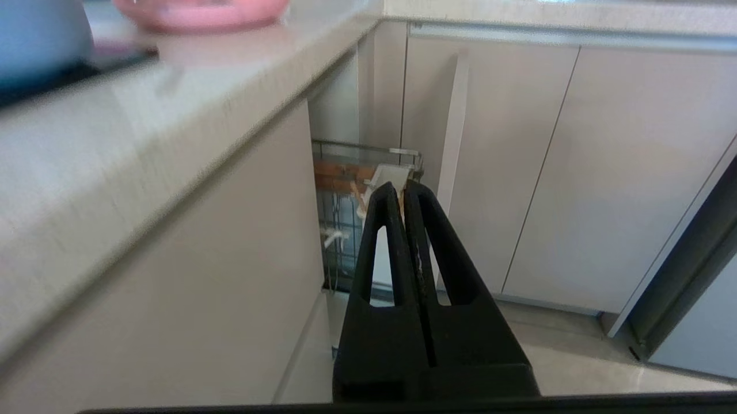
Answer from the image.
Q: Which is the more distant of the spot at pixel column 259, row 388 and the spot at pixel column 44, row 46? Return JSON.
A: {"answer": "spot at pixel column 259, row 388"}
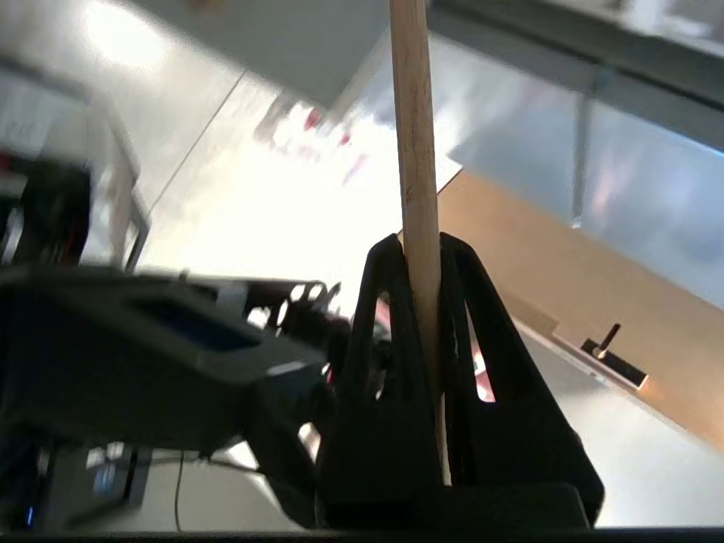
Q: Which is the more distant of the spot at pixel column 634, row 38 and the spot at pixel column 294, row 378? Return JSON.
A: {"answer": "spot at pixel column 634, row 38"}
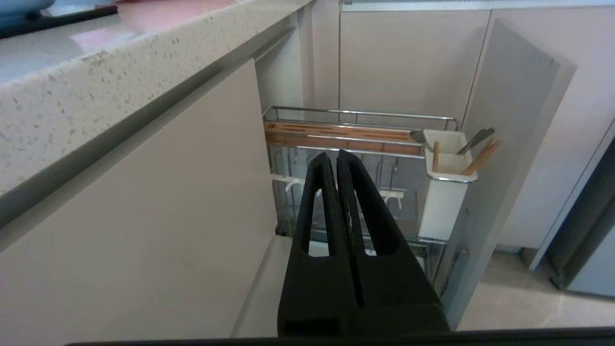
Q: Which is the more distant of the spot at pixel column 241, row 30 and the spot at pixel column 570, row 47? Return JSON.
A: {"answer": "spot at pixel column 570, row 47"}
